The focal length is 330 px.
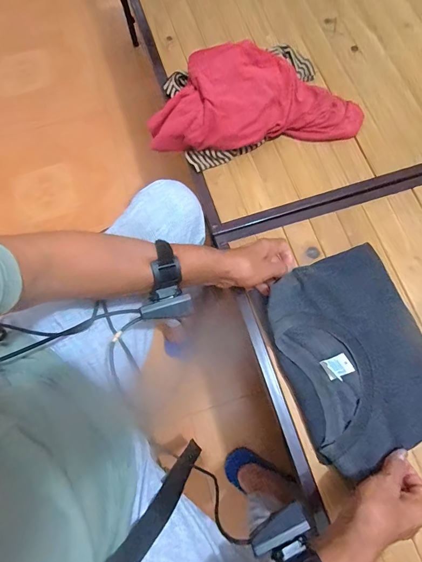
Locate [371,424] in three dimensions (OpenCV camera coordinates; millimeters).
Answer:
(227, 204, 465)

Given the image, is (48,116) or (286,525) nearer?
(286,525)

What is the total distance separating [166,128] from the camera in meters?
0.587

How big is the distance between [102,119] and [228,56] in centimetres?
76.0

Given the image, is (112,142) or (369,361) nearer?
(369,361)

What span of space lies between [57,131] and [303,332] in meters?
1.128

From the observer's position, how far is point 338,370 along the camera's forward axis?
1.579 ft

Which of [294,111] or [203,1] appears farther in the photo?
[203,1]

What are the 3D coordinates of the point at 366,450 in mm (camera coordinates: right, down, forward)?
(215, 235, 453)

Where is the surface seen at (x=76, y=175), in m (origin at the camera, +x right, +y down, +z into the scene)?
(-0.431, -0.340, 1.049)

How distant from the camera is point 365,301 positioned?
19.90 inches

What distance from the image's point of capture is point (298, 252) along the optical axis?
1.863 ft

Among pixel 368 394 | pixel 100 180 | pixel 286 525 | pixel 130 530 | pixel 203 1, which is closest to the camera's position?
pixel 286 525

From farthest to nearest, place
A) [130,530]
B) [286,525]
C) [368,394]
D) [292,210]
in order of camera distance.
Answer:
1. [292,210]
2. [368,394]
3. [130,530]
4. [286,525]

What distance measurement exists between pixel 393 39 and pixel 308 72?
0.226 m

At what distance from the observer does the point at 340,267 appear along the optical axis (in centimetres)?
50.4

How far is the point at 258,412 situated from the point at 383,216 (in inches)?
22.03

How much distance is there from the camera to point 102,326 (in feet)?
1.606

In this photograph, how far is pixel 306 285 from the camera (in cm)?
50.0

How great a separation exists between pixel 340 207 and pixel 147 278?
38.3 cm

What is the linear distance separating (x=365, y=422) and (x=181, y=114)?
575 mm

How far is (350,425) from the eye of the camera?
468 mm

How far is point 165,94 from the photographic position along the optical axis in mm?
687
